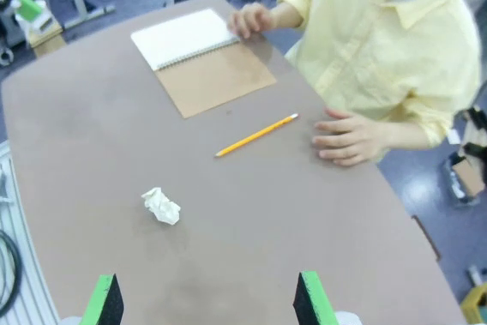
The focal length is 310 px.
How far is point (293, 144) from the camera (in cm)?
53.0
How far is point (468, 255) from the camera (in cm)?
134.8
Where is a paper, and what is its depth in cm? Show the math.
Pixel: (159, 206)
Endpoints: (147, 192), (176, 221)
Apparent size = √((176 - 147)² + (221 - 192)²) = 41 px
Actual size ≈ 6.1 cm
Distance from the camera = focal length × actual size / apparent size = 310 × 6.1 / 41 = 46.1 cm
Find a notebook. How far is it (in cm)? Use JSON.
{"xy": [201, 64], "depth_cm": 59.7}
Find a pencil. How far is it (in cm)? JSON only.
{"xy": [290, 118], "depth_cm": 54.3}
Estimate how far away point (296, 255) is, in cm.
45.5
